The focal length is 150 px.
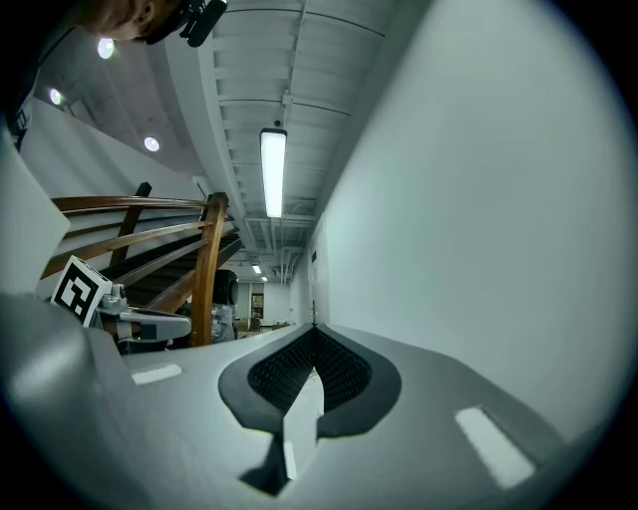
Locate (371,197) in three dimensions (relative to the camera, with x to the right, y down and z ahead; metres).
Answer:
(0.299, -0.303, 0.789)

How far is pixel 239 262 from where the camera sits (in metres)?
3.477

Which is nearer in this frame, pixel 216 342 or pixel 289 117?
pixel 289 117

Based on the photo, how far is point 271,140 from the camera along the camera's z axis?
2.993ft

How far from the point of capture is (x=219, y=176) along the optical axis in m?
1.273

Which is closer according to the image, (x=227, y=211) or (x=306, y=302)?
(x=227, y=211)

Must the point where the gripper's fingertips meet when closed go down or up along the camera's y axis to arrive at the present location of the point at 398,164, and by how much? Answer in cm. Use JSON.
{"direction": "up", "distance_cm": 43.6}

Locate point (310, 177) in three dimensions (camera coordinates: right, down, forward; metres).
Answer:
(-0.083, -0.883, 1.690)

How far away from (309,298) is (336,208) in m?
1.590

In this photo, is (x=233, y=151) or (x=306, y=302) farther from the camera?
(x=306, y=302)

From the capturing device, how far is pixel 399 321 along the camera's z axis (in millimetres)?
556

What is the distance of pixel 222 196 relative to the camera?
57.83 inches

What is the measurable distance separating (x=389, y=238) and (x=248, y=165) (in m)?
1.601

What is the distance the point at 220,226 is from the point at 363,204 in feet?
4.724

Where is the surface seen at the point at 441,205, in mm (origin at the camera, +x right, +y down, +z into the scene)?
(393, -148, 393)

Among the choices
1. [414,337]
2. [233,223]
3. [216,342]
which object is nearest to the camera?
[414,337]

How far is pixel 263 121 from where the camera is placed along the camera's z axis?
3.302ft

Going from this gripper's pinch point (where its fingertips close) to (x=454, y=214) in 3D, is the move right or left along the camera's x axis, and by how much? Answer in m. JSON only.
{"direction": "right", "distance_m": 0.410}

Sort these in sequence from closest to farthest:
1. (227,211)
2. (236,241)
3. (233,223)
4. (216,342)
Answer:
(216,342)
(227,211)
(233,223)
(236,241)

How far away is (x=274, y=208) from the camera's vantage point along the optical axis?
1.713 m

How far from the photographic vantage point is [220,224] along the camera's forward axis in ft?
4.780

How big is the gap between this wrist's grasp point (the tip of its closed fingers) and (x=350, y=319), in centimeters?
100.3

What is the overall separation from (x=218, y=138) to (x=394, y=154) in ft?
4.374

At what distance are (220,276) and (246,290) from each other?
165.9 centimetres

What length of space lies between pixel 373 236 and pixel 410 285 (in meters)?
0.337

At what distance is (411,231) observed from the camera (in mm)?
525

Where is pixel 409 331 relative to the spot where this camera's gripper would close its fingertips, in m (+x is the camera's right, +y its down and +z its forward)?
(0.363, 0.254, 0.390)
